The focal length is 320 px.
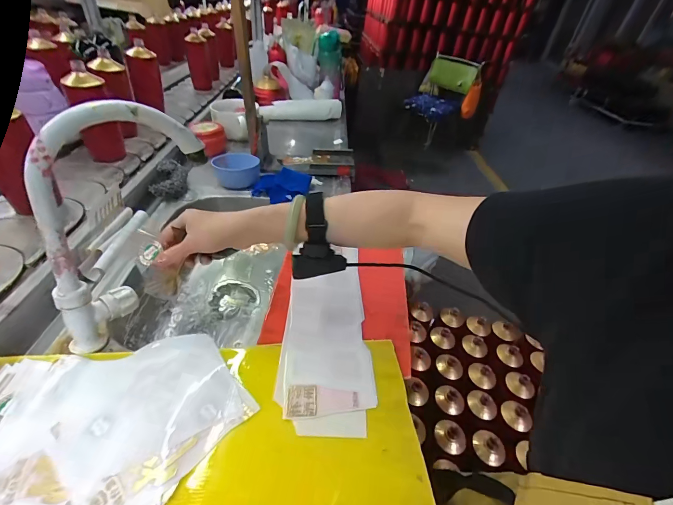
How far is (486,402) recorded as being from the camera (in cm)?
83.7

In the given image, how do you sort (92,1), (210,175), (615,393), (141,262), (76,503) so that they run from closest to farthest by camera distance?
(76,503)
(615,393)
(141,262)
(210,175)
(92,1)

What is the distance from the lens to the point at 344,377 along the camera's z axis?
1.332 ft

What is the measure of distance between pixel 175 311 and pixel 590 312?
59.0 cm

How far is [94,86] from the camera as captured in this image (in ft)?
2.253

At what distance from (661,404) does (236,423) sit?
43.4 cm

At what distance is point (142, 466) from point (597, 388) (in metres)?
0.474

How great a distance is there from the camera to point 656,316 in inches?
12.37

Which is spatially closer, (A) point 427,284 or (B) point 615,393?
(B) point 615,393

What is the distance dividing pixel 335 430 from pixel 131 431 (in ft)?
0.717

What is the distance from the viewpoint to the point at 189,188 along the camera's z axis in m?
0.741

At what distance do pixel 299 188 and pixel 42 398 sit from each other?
0.563 meters

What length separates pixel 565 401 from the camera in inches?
13.69

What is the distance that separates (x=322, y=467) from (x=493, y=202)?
1.036 feet

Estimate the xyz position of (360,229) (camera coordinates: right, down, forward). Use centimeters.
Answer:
(3.0, -2.9, 40.1)

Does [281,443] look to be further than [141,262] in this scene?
No

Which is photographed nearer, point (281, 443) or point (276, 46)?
point (281, 443)

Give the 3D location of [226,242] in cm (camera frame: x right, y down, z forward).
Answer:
(-14.4, -1.4, 41.9)

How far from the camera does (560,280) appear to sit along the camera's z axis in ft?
1.101

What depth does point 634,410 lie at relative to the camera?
32.2cm

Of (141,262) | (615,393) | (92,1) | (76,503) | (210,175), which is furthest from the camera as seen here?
(92,1)

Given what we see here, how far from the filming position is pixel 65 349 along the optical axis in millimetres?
422

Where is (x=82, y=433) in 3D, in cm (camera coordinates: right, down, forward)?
(-26.6, 19.0, 33.7)
